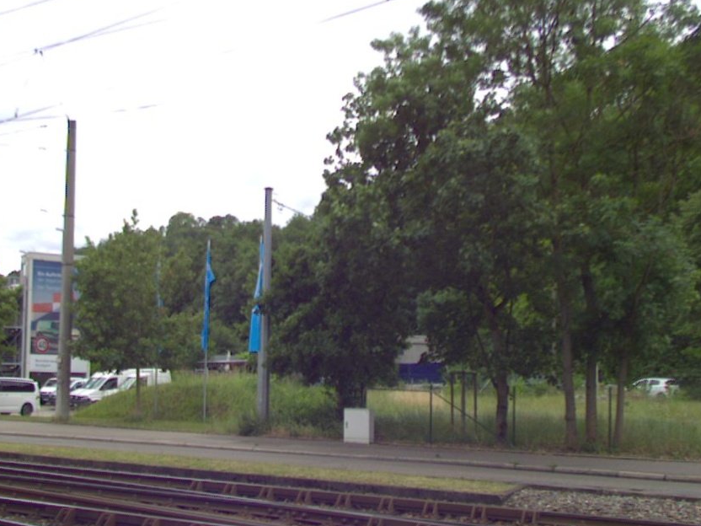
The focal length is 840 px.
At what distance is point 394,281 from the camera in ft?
73.3

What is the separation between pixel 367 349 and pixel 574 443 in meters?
7.27

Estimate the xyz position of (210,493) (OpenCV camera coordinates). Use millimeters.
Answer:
(-2073, 3317, 12093)

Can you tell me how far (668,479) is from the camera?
17.6m

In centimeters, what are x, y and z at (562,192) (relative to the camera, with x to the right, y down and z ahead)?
(546, -174, 2340)

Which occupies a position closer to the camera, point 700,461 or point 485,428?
point 700,461

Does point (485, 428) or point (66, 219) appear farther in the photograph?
point (66, 219)

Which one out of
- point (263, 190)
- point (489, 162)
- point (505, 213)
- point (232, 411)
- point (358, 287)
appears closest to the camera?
point (489, 162)

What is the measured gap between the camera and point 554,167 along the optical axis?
21.8m

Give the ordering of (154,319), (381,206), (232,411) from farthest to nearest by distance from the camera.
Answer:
(232,411)
(154,319)
(381,206)

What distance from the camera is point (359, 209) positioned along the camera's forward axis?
2014 centimetres

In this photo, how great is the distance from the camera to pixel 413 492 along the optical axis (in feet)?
38.9

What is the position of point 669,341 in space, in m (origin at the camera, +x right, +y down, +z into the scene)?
(7.82, 1.96, 22.14)

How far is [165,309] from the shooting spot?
3161cm

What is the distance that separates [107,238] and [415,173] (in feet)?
51.9

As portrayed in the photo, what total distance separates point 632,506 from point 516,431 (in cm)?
1142

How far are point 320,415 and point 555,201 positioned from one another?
33.2 ft

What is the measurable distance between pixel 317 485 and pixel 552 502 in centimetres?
332

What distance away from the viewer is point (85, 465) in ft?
47.1

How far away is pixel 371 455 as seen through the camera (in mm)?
20919

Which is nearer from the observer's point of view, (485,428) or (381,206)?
(381,206)

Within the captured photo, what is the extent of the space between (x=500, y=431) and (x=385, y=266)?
595 cm

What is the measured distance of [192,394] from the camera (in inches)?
1317
